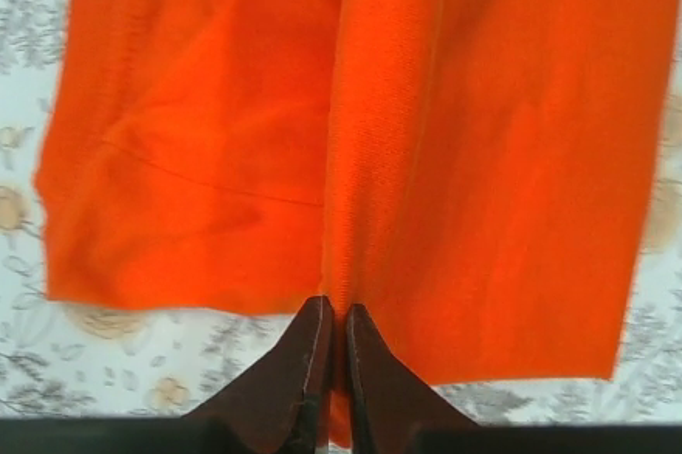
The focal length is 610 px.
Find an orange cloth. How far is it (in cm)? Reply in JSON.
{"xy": [372, 84], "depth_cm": 15.7}
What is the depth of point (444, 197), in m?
0.247
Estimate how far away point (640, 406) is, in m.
0.284
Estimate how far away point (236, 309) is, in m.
0.256
